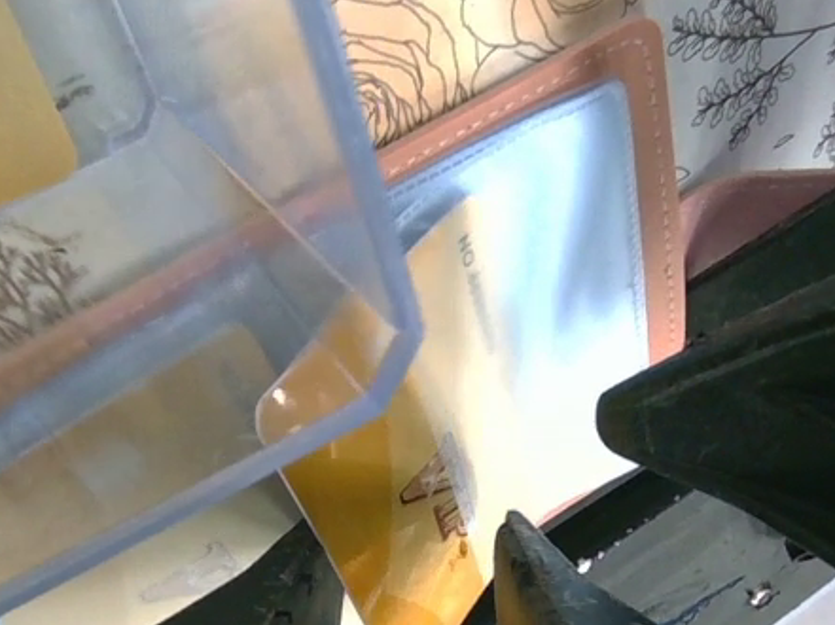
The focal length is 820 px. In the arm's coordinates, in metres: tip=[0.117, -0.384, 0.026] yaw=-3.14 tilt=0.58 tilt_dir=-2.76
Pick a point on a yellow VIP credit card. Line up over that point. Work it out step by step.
Yellow VIP credit card: at (408, 489)
Where the gripper would land: (414, 524)
Gap right in the image: about -0.002 m
Gap up in the image: about 0.010 m
Image right, in the arm's axes = (cos(yaw), sin(yaw)) = (cos(-3.14), sin(-3.14)) = (-1.000, -0.002)
Image up, in the arm's axes = (-sin(yaw), cos(yaw)) = (0.002, -1.000)
Move = gap right * image right + gap up * image up = -0.002 * (-1.000, -0.002) + 0.010 * (0.002, -1.000) = (0.002, -0.010) m
Goal = tip + move = (0.117, -0.384) + (0.002, -0.010) = (0.119, -0.394) m
Distance to move = sqrt(0.002^2 + (-0.010)^2) = 0.010 m
Already lined up (within 0.02 m)? 0.010 < 0.02, so yes
